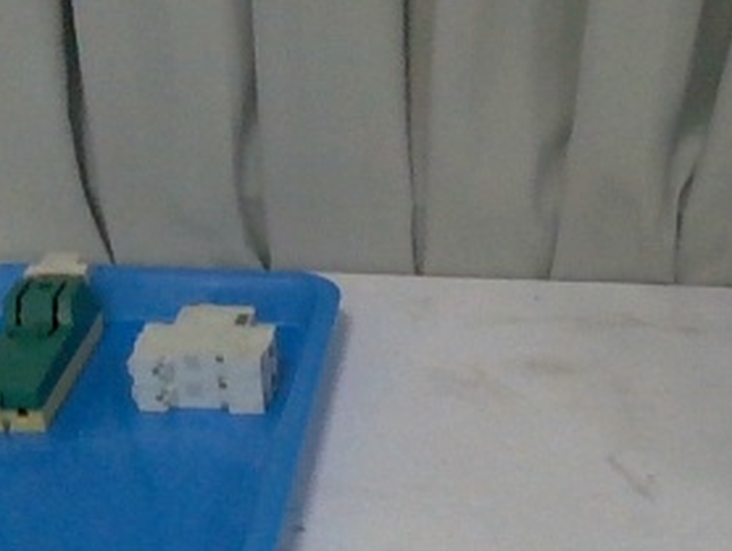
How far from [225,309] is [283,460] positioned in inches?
5.63

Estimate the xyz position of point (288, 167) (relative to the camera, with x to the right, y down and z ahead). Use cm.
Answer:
(-5.1, -7.1, 71.4)

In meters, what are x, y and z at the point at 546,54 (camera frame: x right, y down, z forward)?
(0.113, -0.137, 0.663)

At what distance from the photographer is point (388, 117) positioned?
68.8cm

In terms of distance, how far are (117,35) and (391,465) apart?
0.325 m

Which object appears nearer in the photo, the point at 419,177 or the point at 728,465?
the point at 728,465

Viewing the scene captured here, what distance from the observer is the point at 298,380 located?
59.5 cm

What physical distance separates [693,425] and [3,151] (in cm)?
48.7

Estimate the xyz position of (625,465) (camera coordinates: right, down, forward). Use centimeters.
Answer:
(13.9, 10.1, 54.9)

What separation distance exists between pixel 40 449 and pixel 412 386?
21.1cm

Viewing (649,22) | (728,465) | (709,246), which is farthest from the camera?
(709,246)

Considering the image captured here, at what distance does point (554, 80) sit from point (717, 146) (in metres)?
0.115

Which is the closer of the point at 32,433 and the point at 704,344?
the point at 32,433

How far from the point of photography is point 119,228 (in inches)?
29.80

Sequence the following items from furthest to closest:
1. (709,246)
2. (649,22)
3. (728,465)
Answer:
(709,246) > (649,22) > (728,465)

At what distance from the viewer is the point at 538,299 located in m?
0.727

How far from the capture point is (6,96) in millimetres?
715

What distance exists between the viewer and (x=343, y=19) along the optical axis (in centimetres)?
65.6

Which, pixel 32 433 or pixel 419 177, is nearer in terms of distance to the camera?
pixel 32 433

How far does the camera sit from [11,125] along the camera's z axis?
727 millimetres

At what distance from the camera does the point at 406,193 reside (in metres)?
0.717

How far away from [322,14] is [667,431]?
0.323 m

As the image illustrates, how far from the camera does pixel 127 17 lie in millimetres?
672
